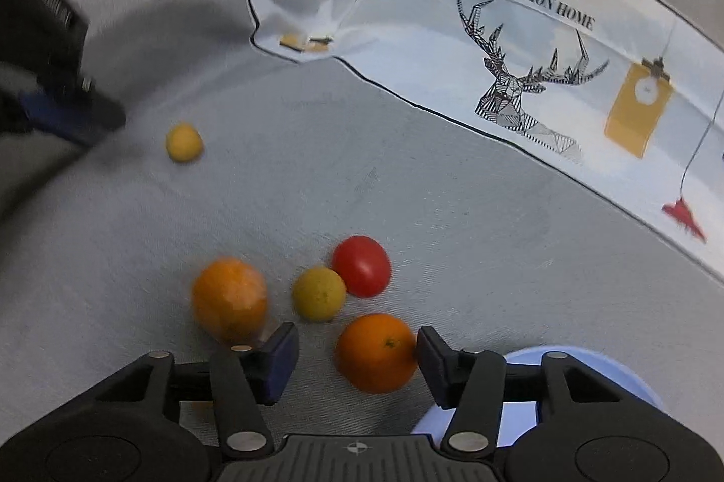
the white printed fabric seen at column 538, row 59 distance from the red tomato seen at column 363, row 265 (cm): 36.3
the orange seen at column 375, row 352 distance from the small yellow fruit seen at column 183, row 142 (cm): 19.3
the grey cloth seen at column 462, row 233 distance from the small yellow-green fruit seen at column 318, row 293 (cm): 11.6
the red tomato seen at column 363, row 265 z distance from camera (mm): 199
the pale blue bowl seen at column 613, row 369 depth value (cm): 17.5
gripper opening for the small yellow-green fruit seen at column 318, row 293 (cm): 2.8
